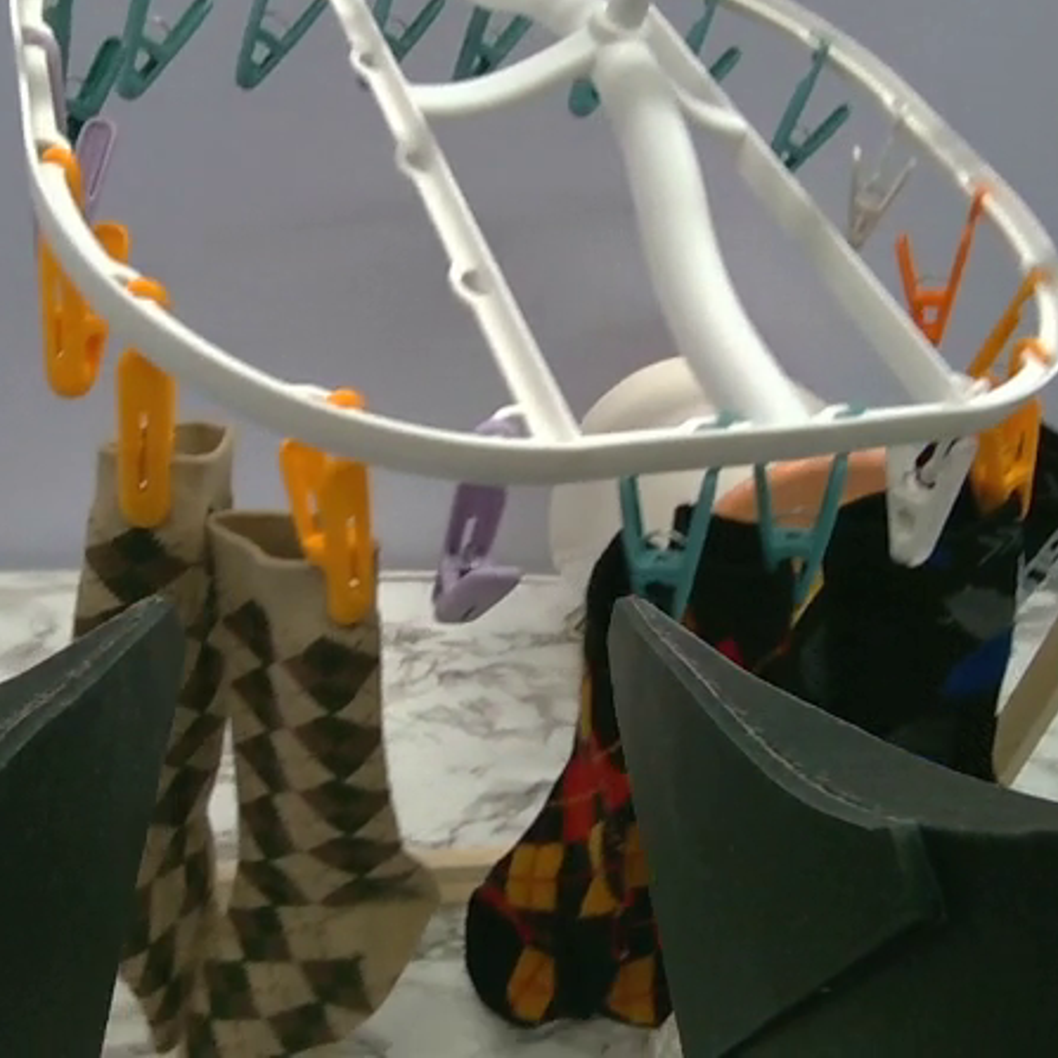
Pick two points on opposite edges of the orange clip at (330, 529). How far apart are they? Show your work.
Actual size ≈ 2.2 cm
Opposite edges: (299, 536), (371, 522)
Size in pixels = sqrt((371 - 299)^2 + (536 - 522)^2) = 73 px
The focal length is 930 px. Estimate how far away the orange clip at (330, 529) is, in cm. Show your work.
Distance = focal length * actual size / size in pixels = 930 * 2.2 / 73 = 28.0 cm
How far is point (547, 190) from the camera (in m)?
0.677
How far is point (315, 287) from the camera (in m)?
0.703
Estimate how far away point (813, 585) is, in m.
0.331
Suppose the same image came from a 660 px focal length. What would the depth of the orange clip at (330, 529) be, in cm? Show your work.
Distance = focal length * actual size / size in pixels = 660 * 2.2 / 73 = 19.9 cm
